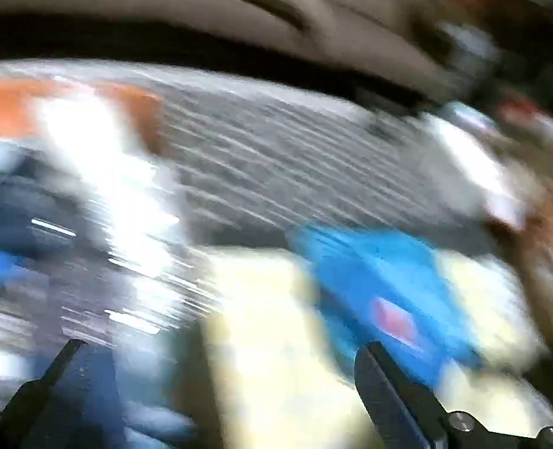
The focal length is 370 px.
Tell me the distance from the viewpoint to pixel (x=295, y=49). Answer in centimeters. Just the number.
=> 102.2
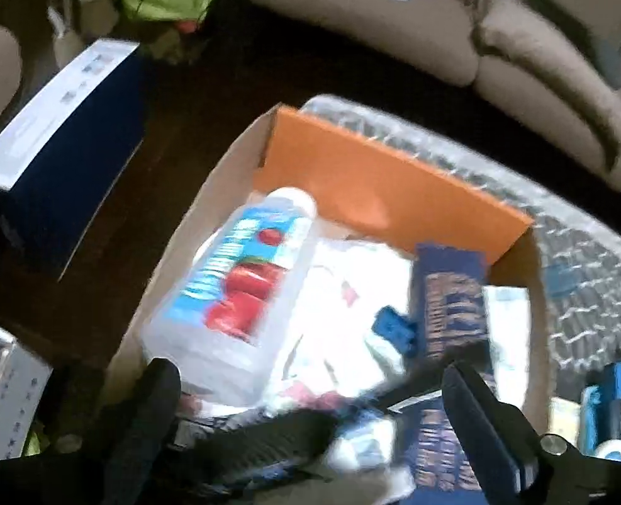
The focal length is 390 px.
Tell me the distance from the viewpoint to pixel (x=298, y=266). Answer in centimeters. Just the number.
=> 21.3
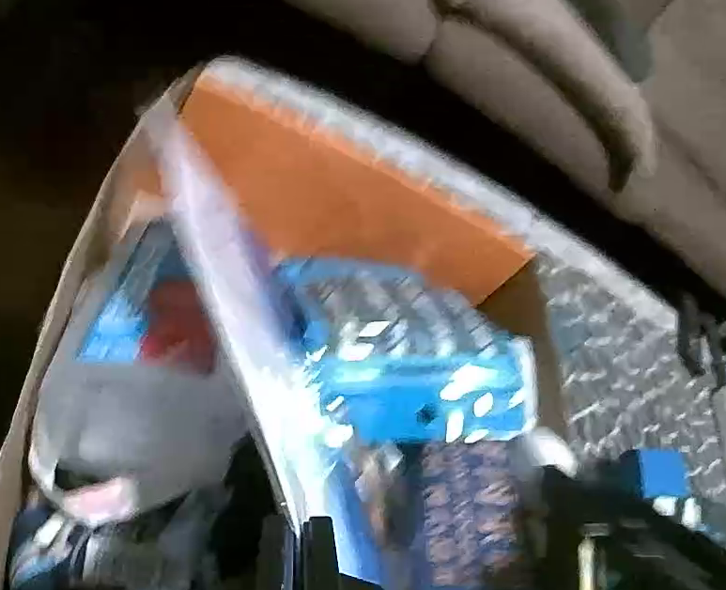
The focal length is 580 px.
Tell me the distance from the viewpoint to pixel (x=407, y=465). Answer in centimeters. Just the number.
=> 23.7
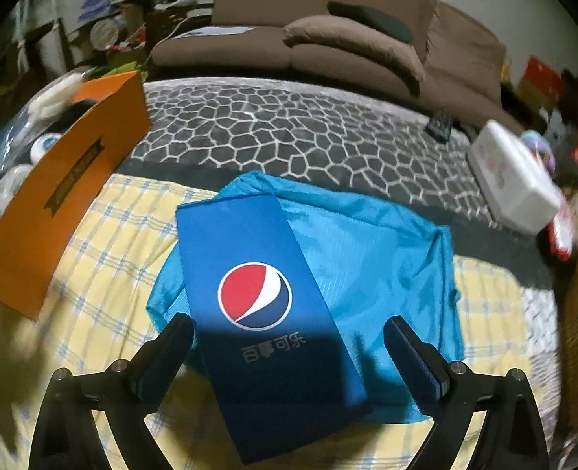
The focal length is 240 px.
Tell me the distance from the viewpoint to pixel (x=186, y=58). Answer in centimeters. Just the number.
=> 70.6
